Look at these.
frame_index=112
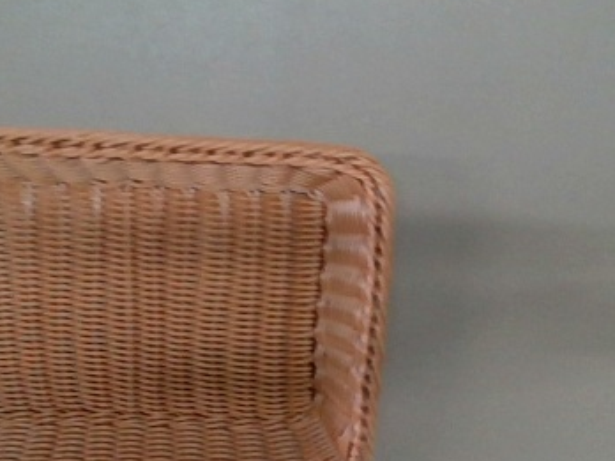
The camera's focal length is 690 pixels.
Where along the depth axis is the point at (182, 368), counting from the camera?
48.3 cm

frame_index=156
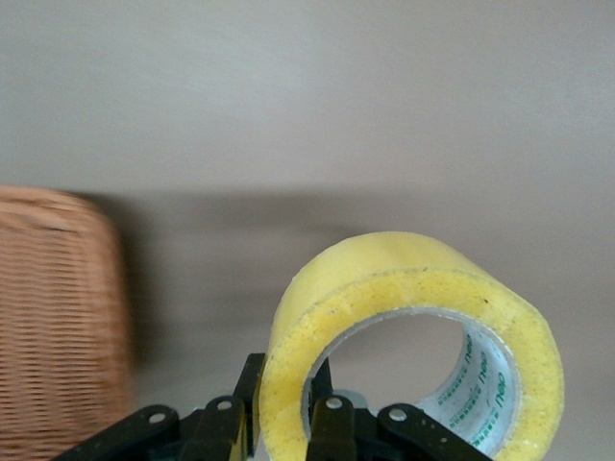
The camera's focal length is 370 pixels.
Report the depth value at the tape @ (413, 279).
12.2 cm

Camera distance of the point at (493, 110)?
28.1 cm

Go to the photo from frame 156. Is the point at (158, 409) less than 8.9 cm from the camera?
no

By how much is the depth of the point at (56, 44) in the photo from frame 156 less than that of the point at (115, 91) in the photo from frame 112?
21.1 cm

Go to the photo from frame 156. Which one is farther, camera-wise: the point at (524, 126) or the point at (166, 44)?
the point at (524, 126)

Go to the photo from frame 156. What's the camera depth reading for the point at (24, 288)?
26.6 cm

